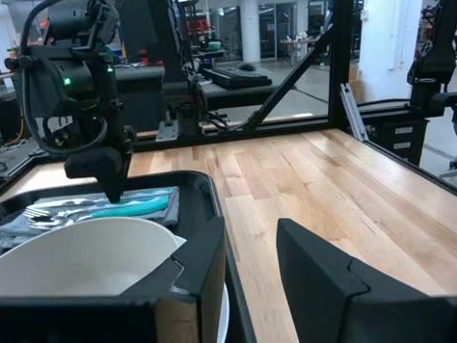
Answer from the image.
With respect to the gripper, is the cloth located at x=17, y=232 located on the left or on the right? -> Left.
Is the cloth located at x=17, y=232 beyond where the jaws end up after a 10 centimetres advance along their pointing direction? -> Yes.
